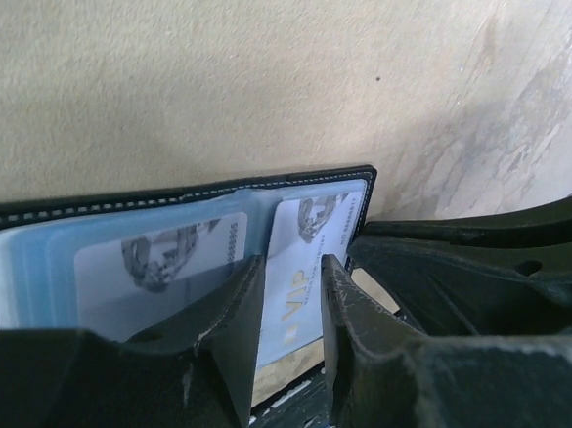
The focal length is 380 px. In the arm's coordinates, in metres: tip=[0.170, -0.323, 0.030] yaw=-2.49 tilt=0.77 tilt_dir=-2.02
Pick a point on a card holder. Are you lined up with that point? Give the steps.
Card holder: at (106, 264)
Where the gripper would land if lowered vertically: (276, 250)
Error right in the picture ≈ -0.061 m
Error up in the picture ≈ 0.026 m (as if seen from straight overhead; perspective puts the point's pixel below the landing spot)
Picture right, in the arm's axes = (cos(yaw), sin(yaw)) = (cos(-2.49), sin(-2.49)) = (-0.795, -0.606)
Picture up, in the arm's axes = (-sin(yaw), cos(yaw)) = (0.606, -0.795)
Move = error right × picture right + error up × picture up = -0.061 × (-0.795, -0.606) + 0.026 × (0.606, -0.795) = (0.064, 0.016) m
Target = tip + move = (0.170, -0.323) + (0.064, 0.016) = (0.234, -0.307) m
Length of the move = √(0.064² + 0.016²) = 0.066 m
Lined up (within 0.02 m)? 0.066 ≥ 0.02, so no
